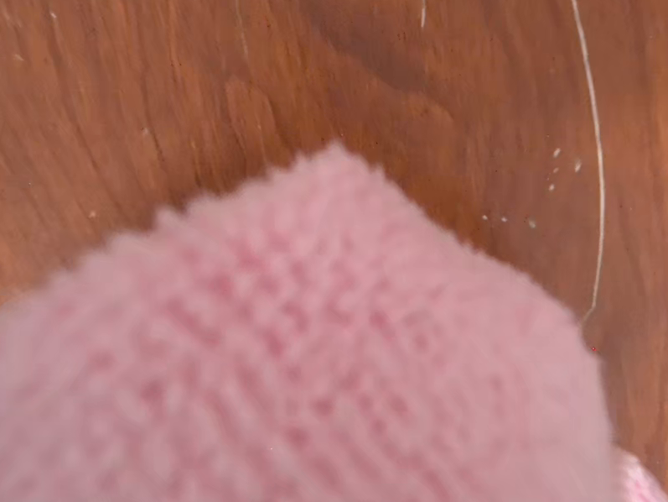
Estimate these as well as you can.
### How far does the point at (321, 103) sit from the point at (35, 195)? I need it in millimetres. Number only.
65

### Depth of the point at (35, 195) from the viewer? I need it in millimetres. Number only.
131

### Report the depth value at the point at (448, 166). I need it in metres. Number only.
0.130

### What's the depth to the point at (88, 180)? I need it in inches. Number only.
5.1

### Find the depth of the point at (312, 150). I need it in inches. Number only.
5.1

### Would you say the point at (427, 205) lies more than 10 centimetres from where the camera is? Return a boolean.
true

